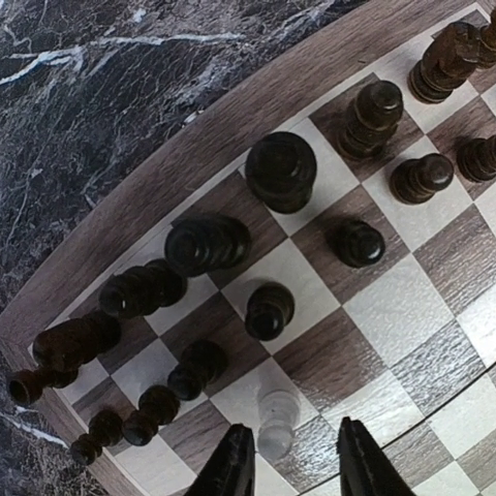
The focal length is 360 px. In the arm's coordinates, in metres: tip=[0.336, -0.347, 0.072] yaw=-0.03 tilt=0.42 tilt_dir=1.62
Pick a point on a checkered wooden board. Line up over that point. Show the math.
Checkered wooden board: at (470, 346)
Going straight down, the gripper lands at: (299, 410)
Error right in the picture ≈ 0.065 m
Error up in the picture ≈ 0.016 m
Picture right, in the arm's axes = (cos(yaw), sin(yaw)) = (cos(-0.03), sin(-0.03)) = (1.000, -0.030)
Picture up, in the arm's axes = (-sin(yaw), cos(yaw)) = (0.030, 1.000)
Move = error right · picture right + error up · picture up = 0.065 · (1.000, -0.030) + 0.016 · (0.030, 1.000) = (0.065, 0.014) m
Target = tip + move = (0.336, -0.347) + (0.065, 0.014) = (0.401, -0.333) m
Distance to move = √(0.065² + 0.014²) = 0.066 m
Already lined up (within 0.02 m)? 0.066 ≥ 0.02, so no
